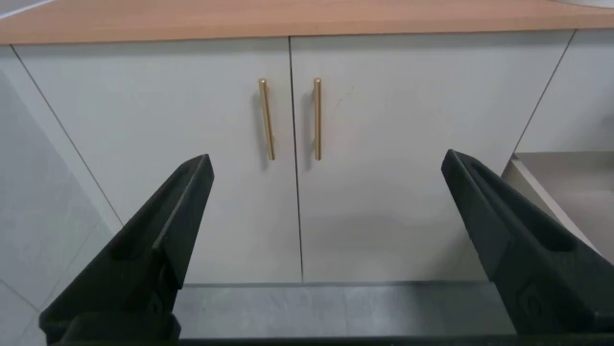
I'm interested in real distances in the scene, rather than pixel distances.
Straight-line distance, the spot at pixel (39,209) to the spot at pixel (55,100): 18 cm.
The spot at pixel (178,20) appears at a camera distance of 40 cm.
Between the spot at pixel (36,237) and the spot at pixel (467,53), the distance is 70 cm.
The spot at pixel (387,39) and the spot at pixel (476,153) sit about 27 cm from each other.
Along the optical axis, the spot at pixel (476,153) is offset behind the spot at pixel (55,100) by 8 cm.
